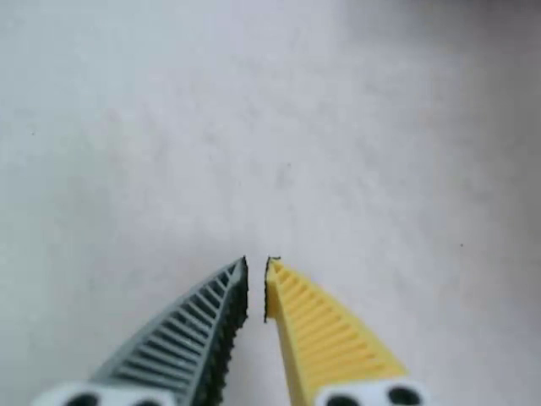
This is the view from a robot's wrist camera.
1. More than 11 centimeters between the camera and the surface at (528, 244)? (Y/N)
Y
